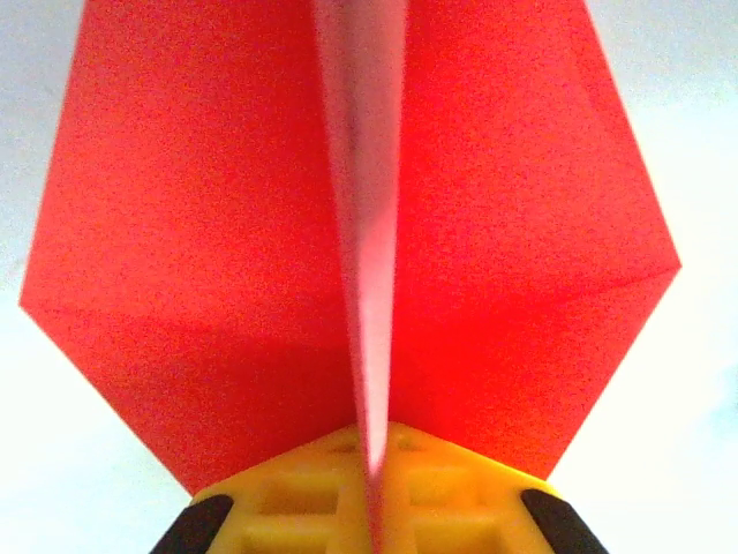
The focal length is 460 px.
true distance the point at (254, 248) to the point at (700, 534): 143 millimeters.
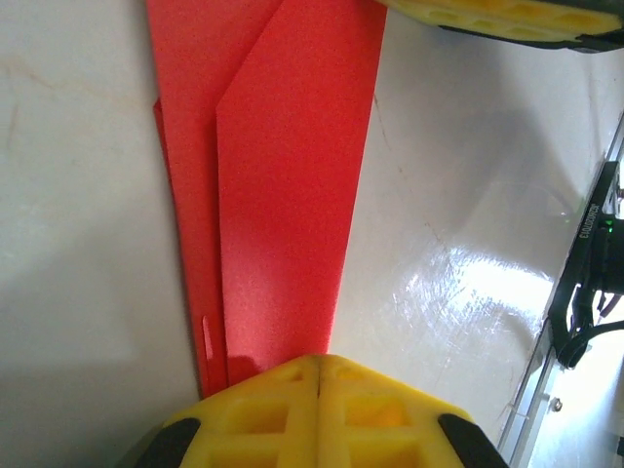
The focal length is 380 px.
true distance the point at (574, 329) to the point at (586, 100): 167 millimeters.
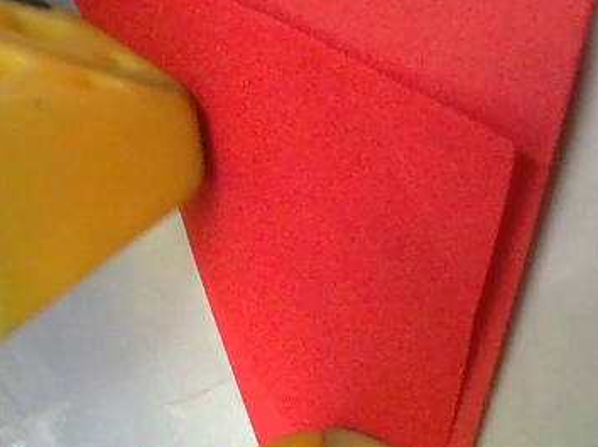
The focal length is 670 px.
true distance the point at (56, 96) to the point at (183, 412): 74 millimeters.
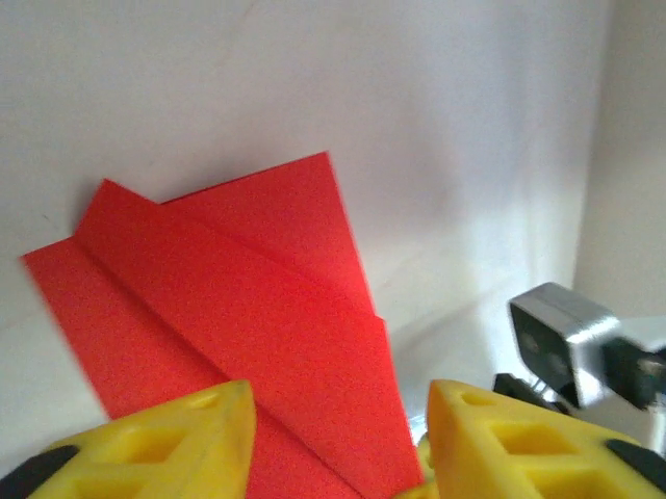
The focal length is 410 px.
true distance the point at (185, 251) to the point at (419, 461): 143 millimeters.
